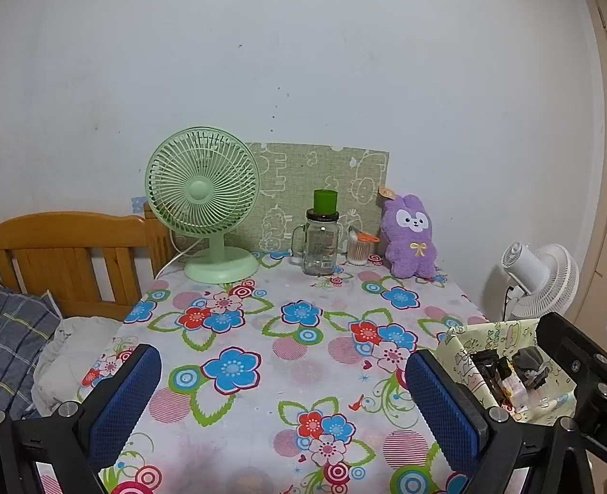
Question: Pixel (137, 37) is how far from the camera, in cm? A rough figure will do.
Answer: 53 centimetres or so.

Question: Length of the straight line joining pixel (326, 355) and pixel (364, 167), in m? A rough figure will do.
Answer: Just about 0.49 metres.

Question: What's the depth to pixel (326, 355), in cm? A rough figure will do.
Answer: It's about 42 centimetres away.

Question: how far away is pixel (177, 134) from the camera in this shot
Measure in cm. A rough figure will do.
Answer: It's 45 centimetres away.

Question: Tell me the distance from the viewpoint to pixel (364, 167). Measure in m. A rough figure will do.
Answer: 0.72 metres, roughly.

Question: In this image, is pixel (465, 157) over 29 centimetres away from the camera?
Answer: yep

